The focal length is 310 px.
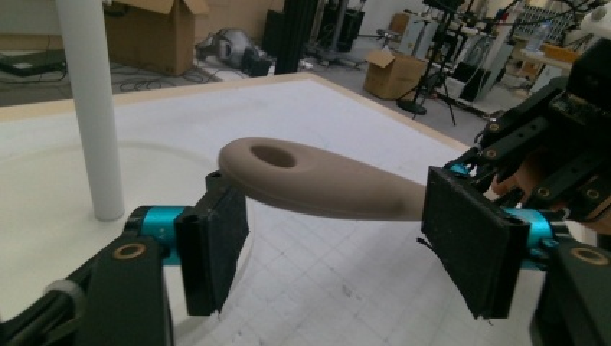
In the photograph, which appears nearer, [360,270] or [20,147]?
[360,270]

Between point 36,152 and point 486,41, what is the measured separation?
3.947 meters

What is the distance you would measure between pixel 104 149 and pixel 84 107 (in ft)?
0.090

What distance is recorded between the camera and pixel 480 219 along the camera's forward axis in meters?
0.074

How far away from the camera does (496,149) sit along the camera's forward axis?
7.43 inches

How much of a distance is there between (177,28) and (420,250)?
81.54 inches

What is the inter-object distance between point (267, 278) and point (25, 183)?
0.189 meters

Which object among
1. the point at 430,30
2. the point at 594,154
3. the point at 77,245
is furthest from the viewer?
the point at 430,30

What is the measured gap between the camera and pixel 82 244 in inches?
7.72

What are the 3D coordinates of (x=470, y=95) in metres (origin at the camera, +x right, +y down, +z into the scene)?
(1.768, -0.806, 3.298)

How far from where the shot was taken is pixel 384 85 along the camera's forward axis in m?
2.737

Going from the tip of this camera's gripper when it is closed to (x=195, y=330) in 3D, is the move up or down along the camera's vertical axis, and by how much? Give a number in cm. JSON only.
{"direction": "down", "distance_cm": 8.6}

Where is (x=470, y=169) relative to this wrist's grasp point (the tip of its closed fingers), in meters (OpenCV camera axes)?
(0.094, -0.008, 0.084)

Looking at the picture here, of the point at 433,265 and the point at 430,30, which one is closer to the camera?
the point at 433,265

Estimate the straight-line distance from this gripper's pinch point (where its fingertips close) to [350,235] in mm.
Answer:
176

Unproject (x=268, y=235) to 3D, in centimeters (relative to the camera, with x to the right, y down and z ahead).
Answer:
(-2.9, 5.2, 25.5)

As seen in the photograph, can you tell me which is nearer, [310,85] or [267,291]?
[267,291]

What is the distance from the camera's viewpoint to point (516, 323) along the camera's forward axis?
240 millimetres

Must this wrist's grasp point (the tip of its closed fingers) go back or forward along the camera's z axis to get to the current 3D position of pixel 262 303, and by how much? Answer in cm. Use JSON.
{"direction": "forward", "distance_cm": 9.2}

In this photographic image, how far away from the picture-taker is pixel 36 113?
0.324 m

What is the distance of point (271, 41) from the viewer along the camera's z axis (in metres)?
2.928

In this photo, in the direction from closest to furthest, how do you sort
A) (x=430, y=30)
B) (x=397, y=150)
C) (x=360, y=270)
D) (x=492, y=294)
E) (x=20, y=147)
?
(x=492, y=294) < (x=360, y=270) < (x=20, y=147) < (x=397, y=150) < (x=430, y=30)

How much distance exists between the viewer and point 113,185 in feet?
0.672

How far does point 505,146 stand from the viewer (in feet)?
0.617

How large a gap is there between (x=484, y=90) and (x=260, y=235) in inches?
149.38

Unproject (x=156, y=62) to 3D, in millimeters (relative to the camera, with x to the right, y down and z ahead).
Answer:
(-956, -706, 2009)

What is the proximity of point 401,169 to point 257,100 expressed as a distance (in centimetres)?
23.8
